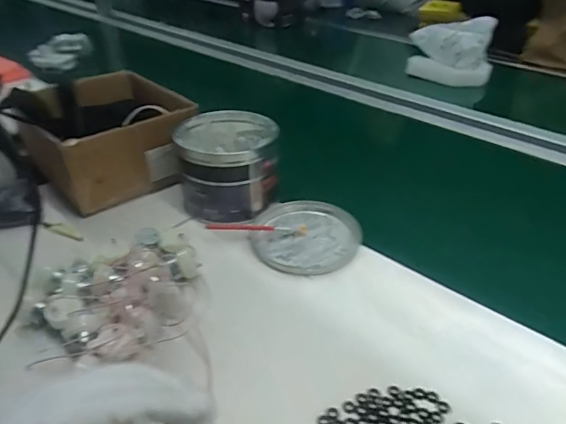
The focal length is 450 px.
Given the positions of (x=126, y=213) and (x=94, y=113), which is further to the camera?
(x=94, y=113)

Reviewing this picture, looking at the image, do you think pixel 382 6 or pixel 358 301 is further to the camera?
pixel 382 6

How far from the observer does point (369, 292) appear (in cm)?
47.9

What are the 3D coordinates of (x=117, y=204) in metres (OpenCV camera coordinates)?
(-0.217, -0.009, 0.601)

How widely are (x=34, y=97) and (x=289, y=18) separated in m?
1.015

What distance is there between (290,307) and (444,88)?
821mm

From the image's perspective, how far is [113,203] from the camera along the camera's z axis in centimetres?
59.7

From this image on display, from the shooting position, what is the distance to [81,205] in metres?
0.575

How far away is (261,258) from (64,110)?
37.9 cm

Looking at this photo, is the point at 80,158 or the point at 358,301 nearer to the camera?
the point at 358,301

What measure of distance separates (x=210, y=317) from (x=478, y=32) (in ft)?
2.989

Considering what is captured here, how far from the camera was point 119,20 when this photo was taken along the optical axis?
144.0 cm

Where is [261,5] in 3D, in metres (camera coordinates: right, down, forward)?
(-0.066, -0.653, 1.443)

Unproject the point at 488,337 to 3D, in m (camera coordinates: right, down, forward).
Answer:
(0.198, 0.121, 0.429)

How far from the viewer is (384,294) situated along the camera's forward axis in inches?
18.75

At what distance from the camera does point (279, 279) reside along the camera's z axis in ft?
1.632

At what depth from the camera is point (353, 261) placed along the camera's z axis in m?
0.515

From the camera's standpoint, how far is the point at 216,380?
405mm

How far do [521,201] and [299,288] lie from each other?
1.703 feet

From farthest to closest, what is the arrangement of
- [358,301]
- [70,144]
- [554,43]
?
[554,43], [70,144], [358,301]

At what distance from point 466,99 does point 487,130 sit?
0.278 m

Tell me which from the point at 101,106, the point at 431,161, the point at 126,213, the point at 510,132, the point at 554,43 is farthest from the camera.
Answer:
the point at 554,43

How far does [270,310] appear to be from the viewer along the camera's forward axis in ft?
1.520
